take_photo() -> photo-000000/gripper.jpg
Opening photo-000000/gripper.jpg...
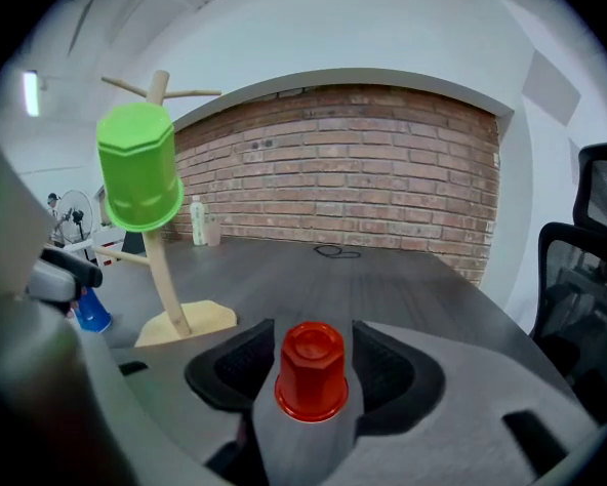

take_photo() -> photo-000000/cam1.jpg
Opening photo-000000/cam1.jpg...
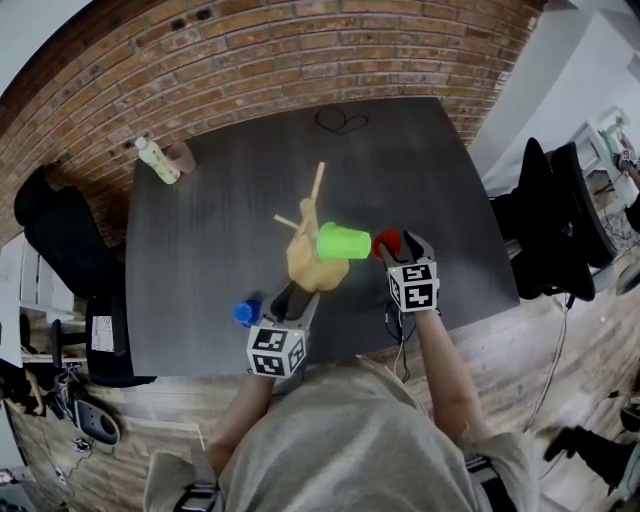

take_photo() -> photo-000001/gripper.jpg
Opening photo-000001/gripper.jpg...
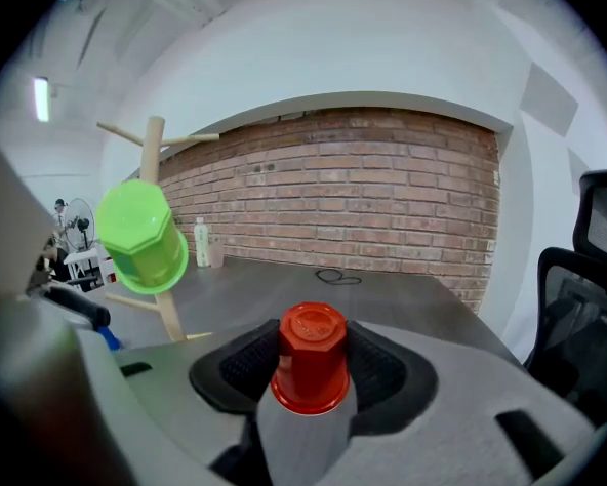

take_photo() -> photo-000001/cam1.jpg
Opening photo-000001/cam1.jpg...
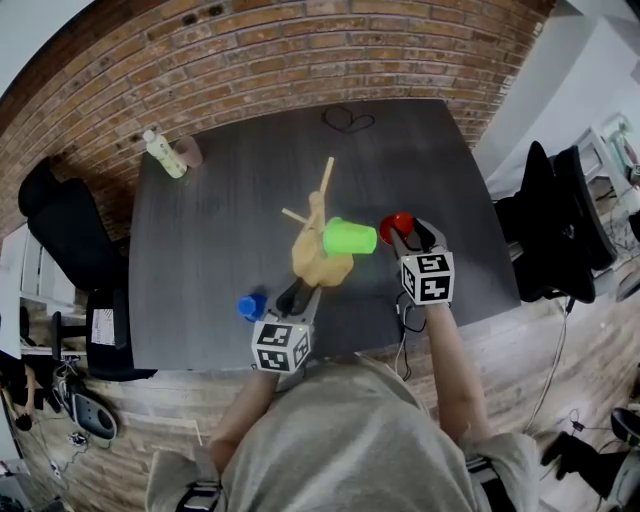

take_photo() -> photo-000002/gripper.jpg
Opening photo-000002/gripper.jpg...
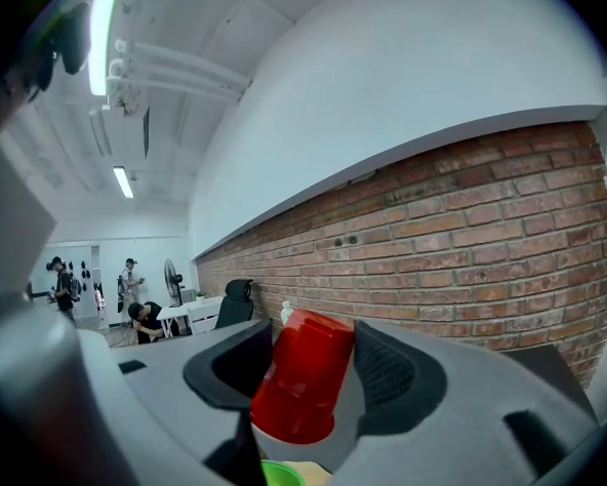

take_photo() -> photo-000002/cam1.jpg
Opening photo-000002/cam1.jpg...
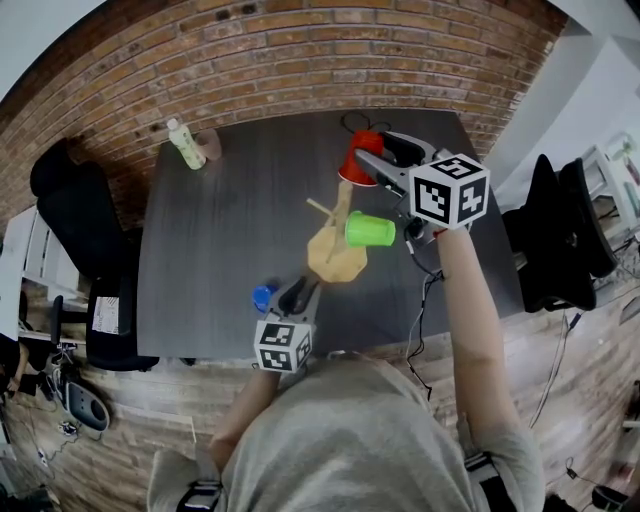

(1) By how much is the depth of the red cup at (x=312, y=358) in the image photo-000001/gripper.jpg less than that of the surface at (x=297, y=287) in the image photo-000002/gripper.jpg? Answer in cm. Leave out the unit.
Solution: 77.3
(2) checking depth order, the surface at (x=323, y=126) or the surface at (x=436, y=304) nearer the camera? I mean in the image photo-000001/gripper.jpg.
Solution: surface at (x=436, y=304)
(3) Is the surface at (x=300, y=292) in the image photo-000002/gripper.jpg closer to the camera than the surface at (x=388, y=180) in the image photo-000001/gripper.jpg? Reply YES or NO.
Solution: NO.
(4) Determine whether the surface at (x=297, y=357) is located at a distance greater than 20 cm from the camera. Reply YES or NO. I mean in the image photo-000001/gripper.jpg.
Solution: NO.
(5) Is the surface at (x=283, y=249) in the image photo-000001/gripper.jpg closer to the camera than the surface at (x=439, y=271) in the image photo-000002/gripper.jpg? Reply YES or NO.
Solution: NO.
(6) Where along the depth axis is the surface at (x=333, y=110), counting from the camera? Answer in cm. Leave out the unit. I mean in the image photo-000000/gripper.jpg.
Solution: 51.7
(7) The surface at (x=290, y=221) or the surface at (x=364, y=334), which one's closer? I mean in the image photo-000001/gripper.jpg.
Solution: surface at (x=364, y=334)
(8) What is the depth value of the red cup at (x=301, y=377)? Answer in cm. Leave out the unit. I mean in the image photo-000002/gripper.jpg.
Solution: 8.3
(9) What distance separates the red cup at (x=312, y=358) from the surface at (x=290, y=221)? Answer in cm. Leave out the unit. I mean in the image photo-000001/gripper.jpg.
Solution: 62.6
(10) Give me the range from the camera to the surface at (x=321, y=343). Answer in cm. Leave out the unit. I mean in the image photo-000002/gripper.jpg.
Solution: 8.7
